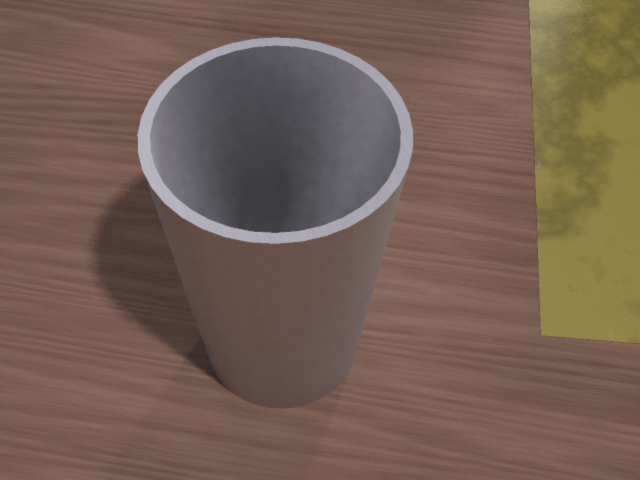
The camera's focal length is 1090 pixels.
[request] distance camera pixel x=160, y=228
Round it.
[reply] I'd estimate 37 centimetres.
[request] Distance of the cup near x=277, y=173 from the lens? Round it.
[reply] The depth is 32 centimetres.
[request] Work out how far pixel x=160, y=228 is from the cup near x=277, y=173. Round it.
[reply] Best guess: 7 centimetres.
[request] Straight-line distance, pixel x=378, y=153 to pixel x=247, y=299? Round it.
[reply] Roughly 5 centimetres.
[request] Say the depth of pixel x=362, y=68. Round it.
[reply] Looks like 28 centimetres.
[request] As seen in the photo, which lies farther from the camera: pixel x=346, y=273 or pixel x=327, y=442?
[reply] I think pixel x=327, y=442.
